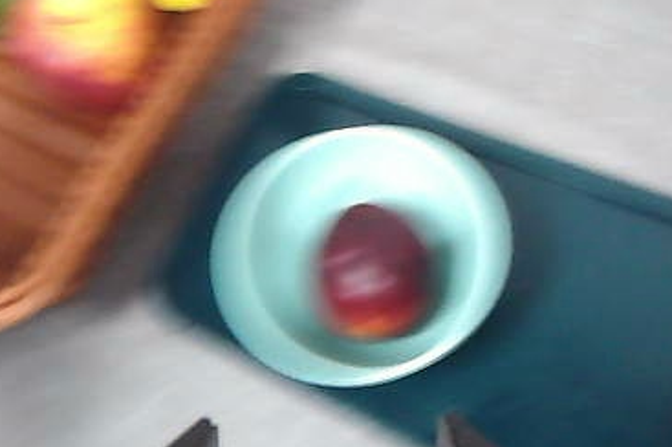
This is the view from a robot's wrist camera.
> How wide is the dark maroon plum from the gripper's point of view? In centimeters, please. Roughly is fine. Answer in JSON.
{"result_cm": 5}
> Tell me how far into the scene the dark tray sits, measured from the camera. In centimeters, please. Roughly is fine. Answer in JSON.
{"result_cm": 37}
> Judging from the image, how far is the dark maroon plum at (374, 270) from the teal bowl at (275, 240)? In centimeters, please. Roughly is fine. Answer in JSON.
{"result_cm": 6}
